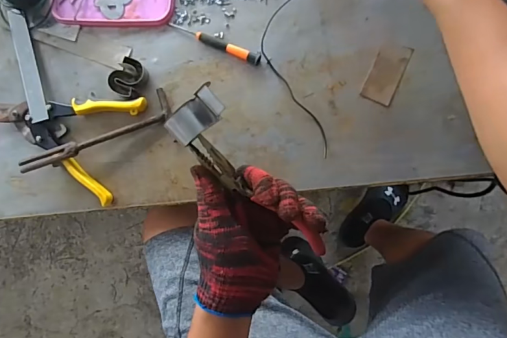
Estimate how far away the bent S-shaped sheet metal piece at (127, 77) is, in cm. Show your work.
Edges: (140, 62), (113, 92)
True span across the line of sight ≈ 5.7 cm
Apparent span = sqrt((140 - 113)^2 + (92 - 62)^2) = 40 px
Focal length ≈ 390 px
Depth = focal length * true span / apparent span = 390 * 5.7 / 40 = 55.6 cm
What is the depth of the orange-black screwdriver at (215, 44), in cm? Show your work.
Edges: (168, 24), (260, 61)
True span across the line of sight ≈ 13.9 cm
Apparent span = sqrt((260 - 168)^2 + (61 - 24)^2) = 99 px
Depth = focal length * true span / apparent span = 390 * 13.9 / 99 = 54.8 cm
